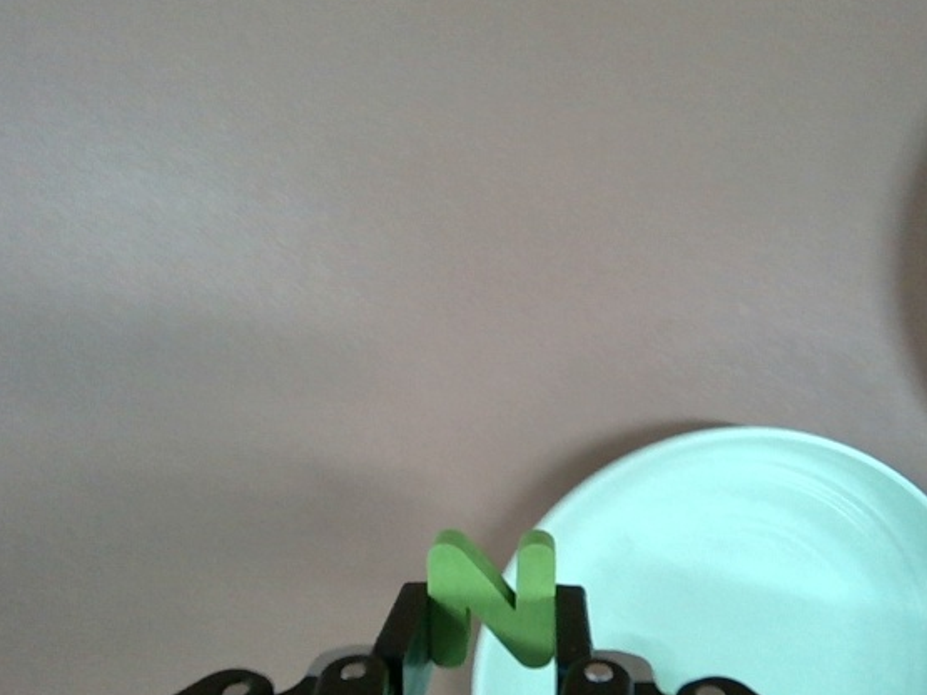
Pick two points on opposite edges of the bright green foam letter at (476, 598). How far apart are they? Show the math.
Real size ≈ 2.9 cm
Opposite edges: (430, 598), (555, 598)
Size in the image = 555 - 430 = 125 px
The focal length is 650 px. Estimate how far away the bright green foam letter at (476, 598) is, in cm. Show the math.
Distance from the camera = focal length × real size / size in the image = 650 × 2.9 / 125 = 15.1 cm
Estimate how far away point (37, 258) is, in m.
0.243
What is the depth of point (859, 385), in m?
0.256
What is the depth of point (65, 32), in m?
0.239
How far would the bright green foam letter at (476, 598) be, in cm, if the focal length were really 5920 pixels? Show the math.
Distance from the camera = focal length × real size / size in the image = 5920 × 2.9 / 125 = 137.3 cm
